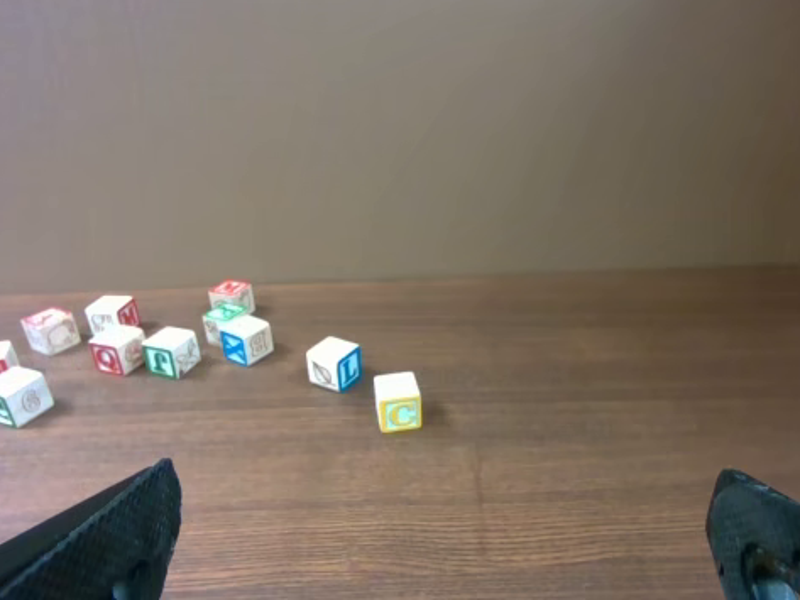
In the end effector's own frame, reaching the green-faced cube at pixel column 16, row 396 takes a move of 30.8 cm left, 15.6 cm down and 24.9 cm forward.
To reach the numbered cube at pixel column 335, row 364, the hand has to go left.
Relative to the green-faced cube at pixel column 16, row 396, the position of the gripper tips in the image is lower.
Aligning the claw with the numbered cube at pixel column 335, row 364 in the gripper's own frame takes 8.6 cm left and 15.4 cm down.
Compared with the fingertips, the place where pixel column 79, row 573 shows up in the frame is lower.
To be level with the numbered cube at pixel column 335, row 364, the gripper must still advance 29.1 cm.
